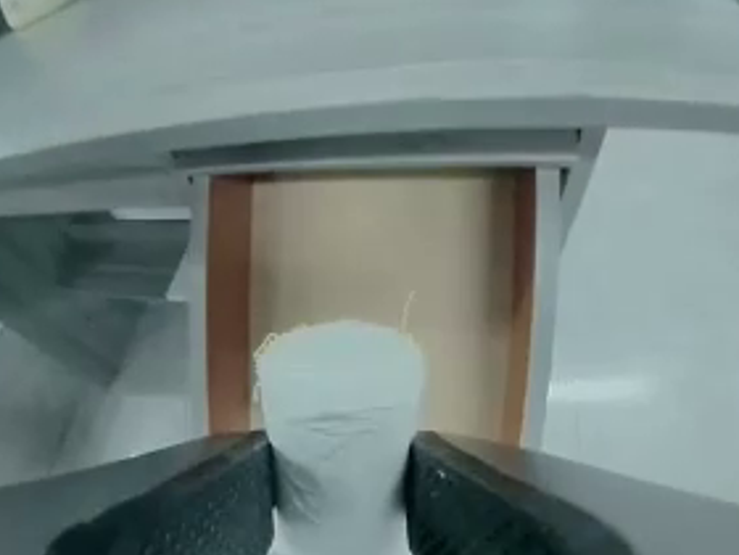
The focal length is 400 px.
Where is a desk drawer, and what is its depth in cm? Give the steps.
Pixel: (447, 257)
Edges: (204, 293), (552, 306)
Size in the image = √((552 − 204)² + (306 − 293)²) = 348 px
Physical size ≈ 19.7 cm
Depth = focal length × physical size ÷ size in the image = 400 × 19.7 ÷ 348 = 22.6 cm
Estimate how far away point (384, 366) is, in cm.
10.0
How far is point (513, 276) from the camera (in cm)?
22.2
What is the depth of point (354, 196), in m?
0.246
